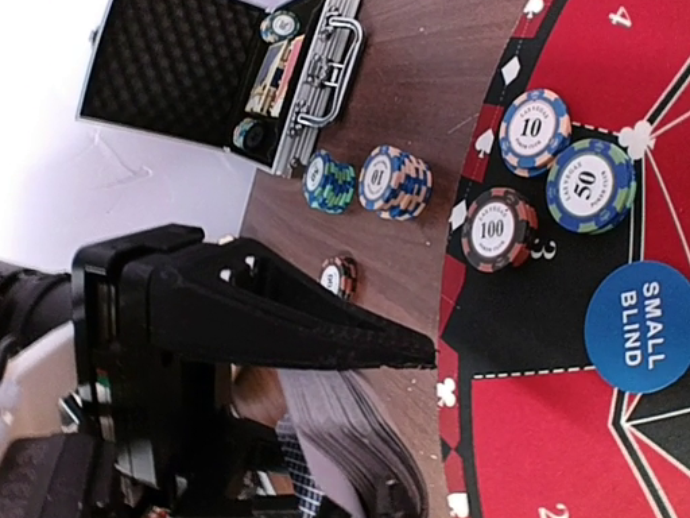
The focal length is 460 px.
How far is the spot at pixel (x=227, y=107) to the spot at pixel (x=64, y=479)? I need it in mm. Close to 565 millimeters.
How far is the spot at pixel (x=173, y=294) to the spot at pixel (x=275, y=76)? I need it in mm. Close to 440 millimeters.
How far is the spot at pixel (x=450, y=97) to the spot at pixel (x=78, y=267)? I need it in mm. Close to 228 millimeters.
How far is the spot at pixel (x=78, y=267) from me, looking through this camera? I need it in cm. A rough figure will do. It's roughly 11 centimeters from the lens.
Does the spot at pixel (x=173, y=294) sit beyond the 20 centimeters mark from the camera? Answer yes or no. No
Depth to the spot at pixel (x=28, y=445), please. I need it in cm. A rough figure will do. That's 7 centimeters.
